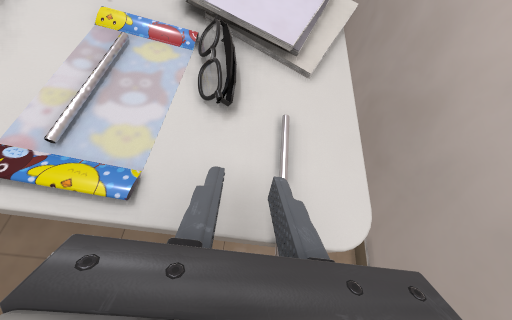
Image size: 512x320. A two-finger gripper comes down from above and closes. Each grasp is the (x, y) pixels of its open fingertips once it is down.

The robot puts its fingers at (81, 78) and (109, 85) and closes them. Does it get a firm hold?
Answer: Yes

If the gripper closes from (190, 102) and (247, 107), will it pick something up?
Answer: No

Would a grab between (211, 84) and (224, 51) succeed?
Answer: No

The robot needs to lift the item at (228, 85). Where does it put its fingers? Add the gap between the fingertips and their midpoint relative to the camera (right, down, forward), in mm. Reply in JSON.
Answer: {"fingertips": [[192, 63], [243, 67]], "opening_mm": 67, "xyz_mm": [-50, -126, 273]}

